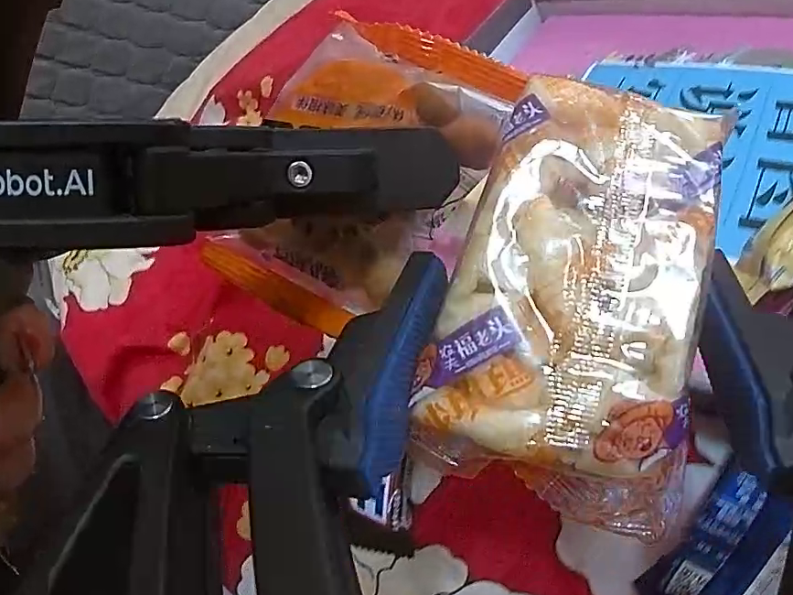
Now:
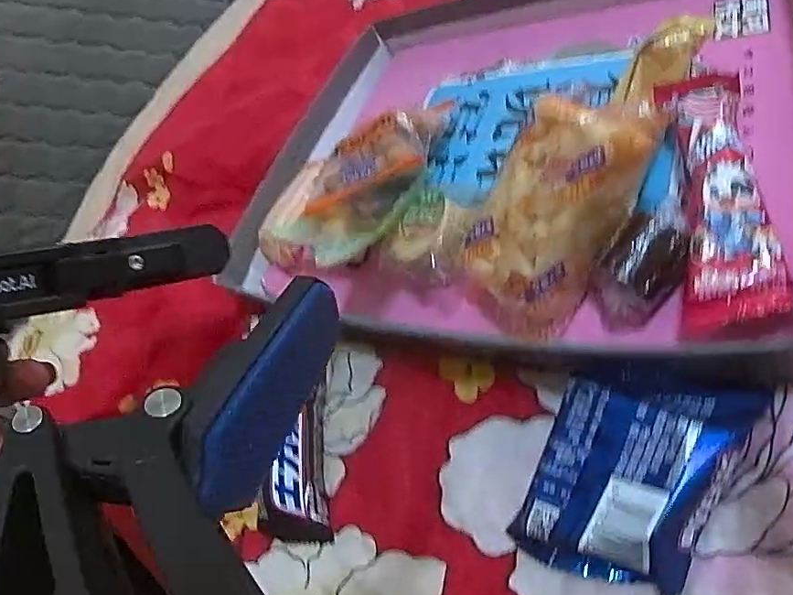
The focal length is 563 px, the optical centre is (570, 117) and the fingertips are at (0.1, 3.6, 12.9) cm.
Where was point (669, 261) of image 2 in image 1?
out of view
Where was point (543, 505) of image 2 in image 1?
[694, 566]
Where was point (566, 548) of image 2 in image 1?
out of view
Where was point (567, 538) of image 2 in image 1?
out of view
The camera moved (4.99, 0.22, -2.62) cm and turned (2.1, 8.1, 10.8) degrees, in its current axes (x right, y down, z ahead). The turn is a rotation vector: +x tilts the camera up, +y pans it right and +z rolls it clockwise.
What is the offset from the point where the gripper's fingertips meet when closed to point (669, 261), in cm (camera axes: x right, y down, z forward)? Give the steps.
In image 1: out of view, so can't triangulate
Depth by eye ≈ 18.7 cm
Right of the camera ≈ 3.4 cm
Down from the camera ≈ 4.9 cm
From the fingertips = (right, down, depth) - fingertips = (3.4, 4.9, 18.7) - (0.1, 3.6, 12.9) = (3.3, 1.3, 5.8) cm
Would the fingertips close on that exact spot? no
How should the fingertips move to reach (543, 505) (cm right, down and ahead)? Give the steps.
In image 1: (694, 566)
Lens distortion: too large to triangulate
Depth by eye ≈ 14.4 cm
Right of the camera ≈ -0.8 cm
Down from the camera ≈ 12.0 cm
From the fingertips = (right, down, depth) - fingertips = (-0.8, 12.0, 14.4) - (0.1, 3.6, 12.9) = (-0.9, 8.4, 1.5) cm
Would the fingertips close on that exact spot? no
